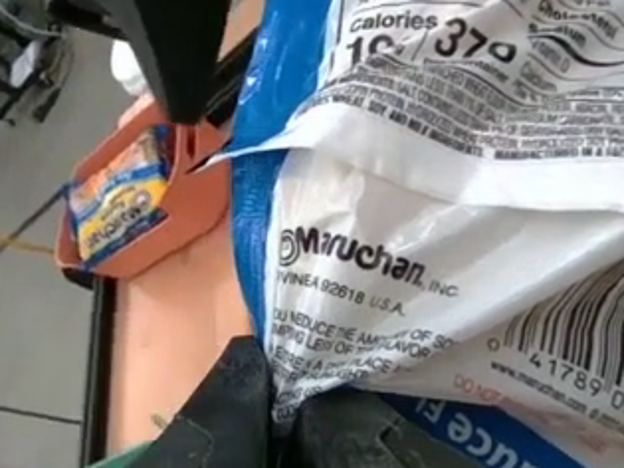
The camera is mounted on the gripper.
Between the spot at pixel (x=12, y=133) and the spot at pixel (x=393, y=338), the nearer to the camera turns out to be the spot at pixel (x=393, y=338).
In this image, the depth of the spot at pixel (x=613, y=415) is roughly 3.9 inches.
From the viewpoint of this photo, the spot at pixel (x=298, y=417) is 3.2 inches away.
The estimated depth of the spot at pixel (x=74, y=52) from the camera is 161.2 inches.
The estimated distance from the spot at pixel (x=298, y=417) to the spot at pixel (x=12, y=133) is 187.9 inches.
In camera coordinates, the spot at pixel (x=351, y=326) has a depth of 3.3 inches.
